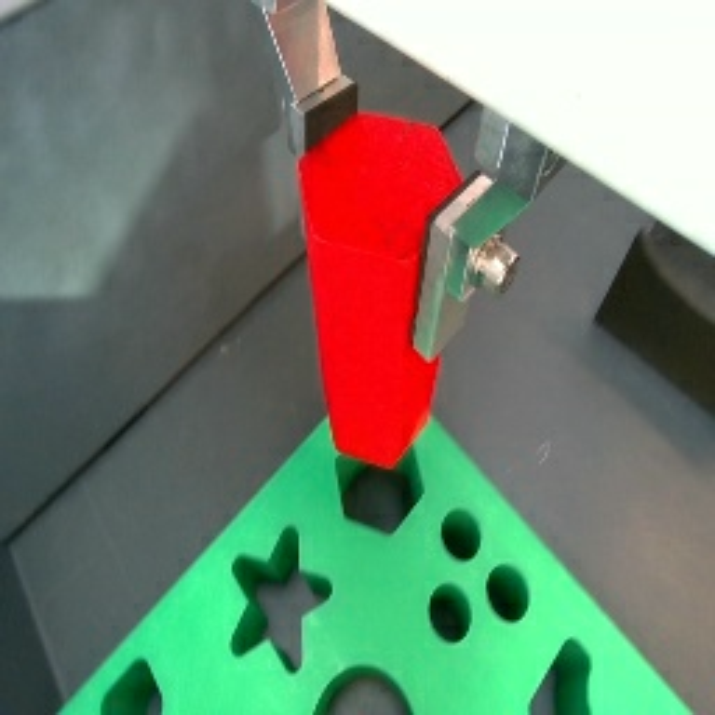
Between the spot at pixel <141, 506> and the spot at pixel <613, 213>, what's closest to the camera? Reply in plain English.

Between the spot at pixel <613, 213> and the spot at pixel <141, 506>, the nearer to the camera turns out to be the spot at pixel <141, 506>.

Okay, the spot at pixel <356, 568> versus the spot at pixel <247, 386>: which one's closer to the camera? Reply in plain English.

Comparing how far the spot at pixel <356, 568> and the spot at pixel <247, 386> are from the camera, the nearer is the spot at pixel <356, 568>.

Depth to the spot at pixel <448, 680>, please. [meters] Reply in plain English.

The distance from the camera to the spot at pixel <448, 680> is 0.213 metres.

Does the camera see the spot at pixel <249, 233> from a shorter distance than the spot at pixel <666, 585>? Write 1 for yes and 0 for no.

0

